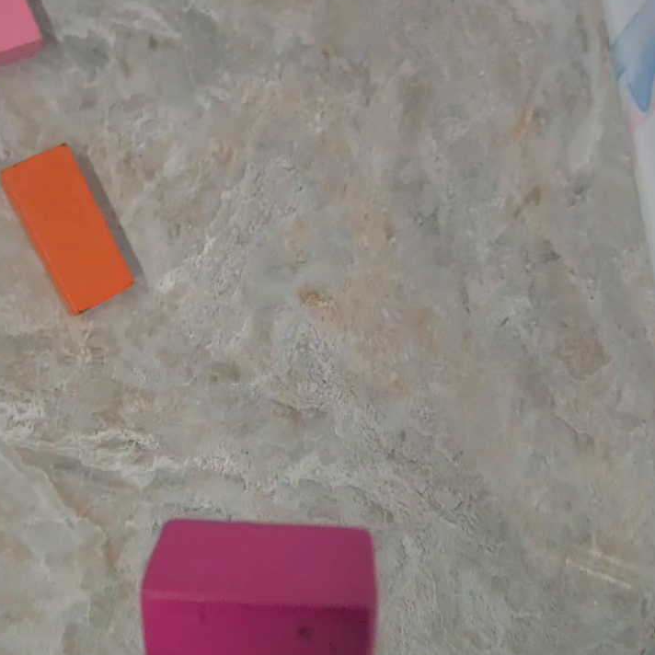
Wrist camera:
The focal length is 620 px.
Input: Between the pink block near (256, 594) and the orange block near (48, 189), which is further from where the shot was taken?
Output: orange block
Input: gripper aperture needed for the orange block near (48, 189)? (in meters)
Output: 0.029
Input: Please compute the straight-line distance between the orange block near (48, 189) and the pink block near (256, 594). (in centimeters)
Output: 22.2
